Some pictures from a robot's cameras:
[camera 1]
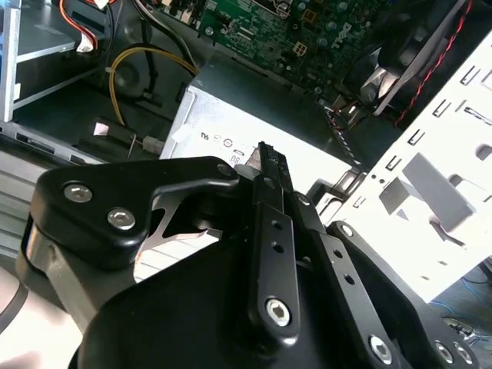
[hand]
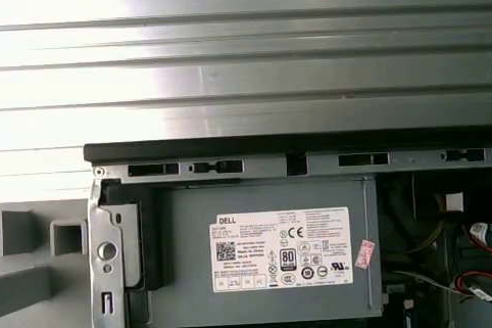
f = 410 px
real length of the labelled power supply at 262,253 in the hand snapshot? 11.2 centimetres
